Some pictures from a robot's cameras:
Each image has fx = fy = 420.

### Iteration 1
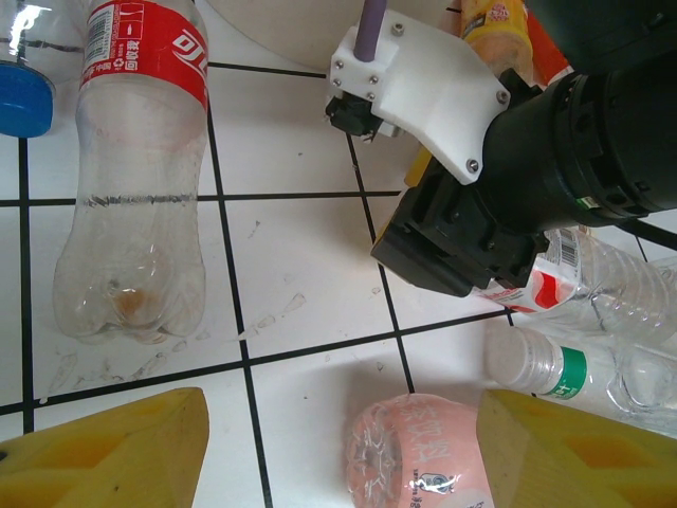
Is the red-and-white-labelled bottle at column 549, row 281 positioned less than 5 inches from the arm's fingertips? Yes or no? No.

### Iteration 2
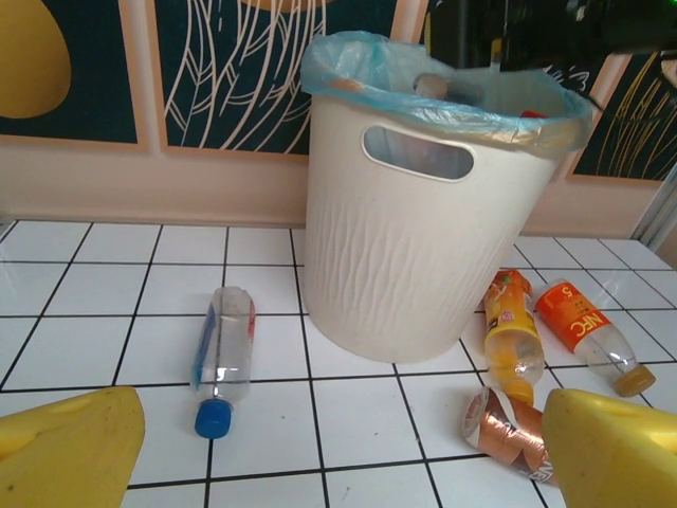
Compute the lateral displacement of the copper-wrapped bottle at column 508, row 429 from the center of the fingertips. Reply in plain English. Roughly 6.0 inches right for the copper-wrapped bottle at column 508, row 429.

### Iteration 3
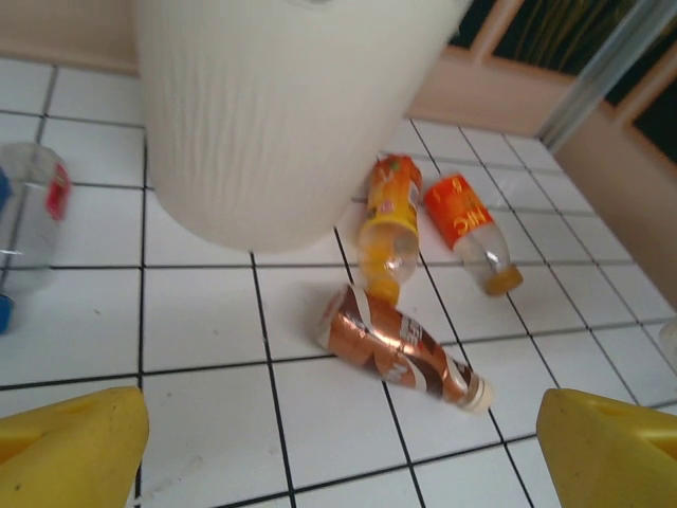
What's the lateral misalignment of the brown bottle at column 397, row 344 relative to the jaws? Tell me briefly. Something like 1.8 inches right.
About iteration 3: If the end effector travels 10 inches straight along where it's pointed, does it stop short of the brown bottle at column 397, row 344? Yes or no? No.
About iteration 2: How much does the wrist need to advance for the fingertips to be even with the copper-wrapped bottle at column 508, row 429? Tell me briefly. Estimated 7.8 inches.
